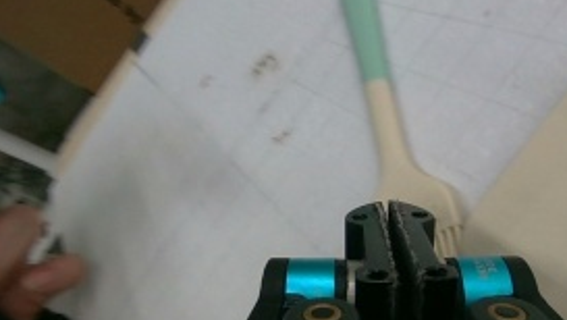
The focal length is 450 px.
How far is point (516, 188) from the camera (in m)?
0.122
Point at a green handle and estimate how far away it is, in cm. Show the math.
Position in the image: (364, 42)
Edge pixels: (349, 29), (381, 22)
Apparent size = √((381 - 349)² + (29 - 22)²) = 33 px
Actual size ≈ 1.4 cm
Depth = focal length × actual size / apparent size = 450 × 1.4 / 33 = 19.1 cm
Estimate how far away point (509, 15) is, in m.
0.147
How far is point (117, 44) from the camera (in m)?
1.577
